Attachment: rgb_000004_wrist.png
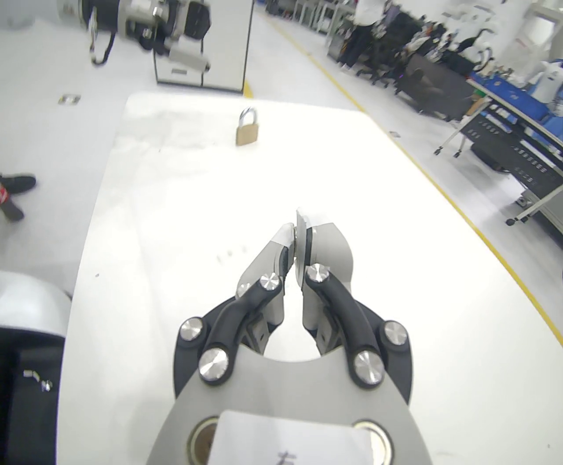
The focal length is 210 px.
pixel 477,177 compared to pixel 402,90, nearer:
pixel 477,177
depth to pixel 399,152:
50.9 cm
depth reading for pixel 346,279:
10.1 cm
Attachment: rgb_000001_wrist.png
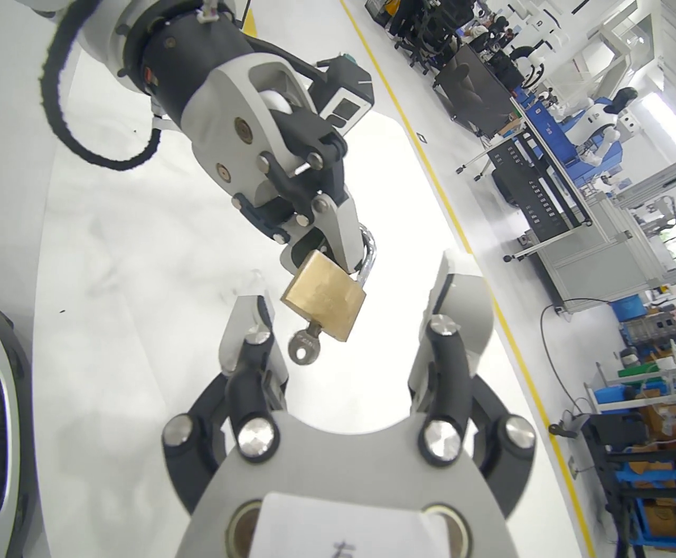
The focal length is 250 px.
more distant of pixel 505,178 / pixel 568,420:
pixel 505,178
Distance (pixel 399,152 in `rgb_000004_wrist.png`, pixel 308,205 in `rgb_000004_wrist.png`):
34.0 cm
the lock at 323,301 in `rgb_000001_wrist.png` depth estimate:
12.7 cm
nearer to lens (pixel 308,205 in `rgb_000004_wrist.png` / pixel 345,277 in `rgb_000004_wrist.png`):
pixel 345,277 in `rgb_000004_wrist.png`
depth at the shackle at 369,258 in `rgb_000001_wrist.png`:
16.4 cm
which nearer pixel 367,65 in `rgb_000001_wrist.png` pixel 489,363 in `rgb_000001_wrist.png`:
pixel 489,363 in `rgb_000001_wrist.png`
